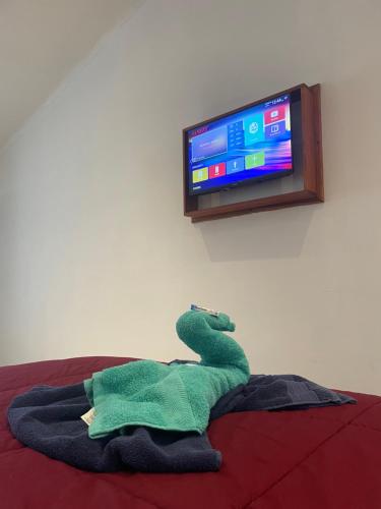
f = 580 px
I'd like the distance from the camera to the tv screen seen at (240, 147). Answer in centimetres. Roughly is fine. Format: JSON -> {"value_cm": 295}
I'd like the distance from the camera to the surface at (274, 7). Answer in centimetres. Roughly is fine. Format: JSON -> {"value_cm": 291}
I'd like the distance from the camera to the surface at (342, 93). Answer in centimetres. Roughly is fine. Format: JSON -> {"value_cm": 263}
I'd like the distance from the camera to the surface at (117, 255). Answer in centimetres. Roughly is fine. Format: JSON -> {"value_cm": 391}
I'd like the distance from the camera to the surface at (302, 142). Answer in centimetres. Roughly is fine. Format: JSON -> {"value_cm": 268}
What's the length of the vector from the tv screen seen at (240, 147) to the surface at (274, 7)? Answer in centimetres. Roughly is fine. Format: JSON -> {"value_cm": 72}
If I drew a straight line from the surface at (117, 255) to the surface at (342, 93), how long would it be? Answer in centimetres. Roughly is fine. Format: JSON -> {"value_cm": 190}
